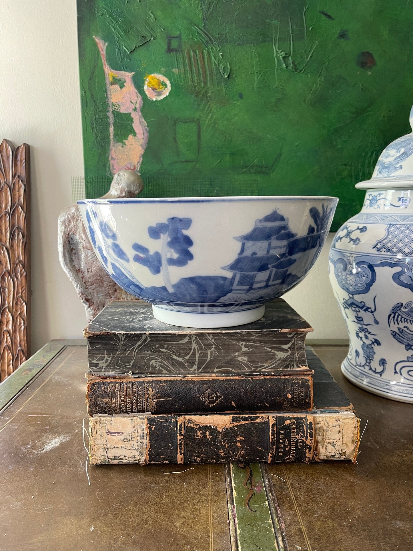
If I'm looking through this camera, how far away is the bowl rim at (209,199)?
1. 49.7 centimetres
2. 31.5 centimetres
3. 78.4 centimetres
1
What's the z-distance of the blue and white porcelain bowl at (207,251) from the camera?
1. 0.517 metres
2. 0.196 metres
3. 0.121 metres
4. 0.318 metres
1
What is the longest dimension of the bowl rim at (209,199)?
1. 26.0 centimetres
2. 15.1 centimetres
1
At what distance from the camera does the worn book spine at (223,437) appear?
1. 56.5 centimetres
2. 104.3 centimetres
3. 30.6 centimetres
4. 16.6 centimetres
1
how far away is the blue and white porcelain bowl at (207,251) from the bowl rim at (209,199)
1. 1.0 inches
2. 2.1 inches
2
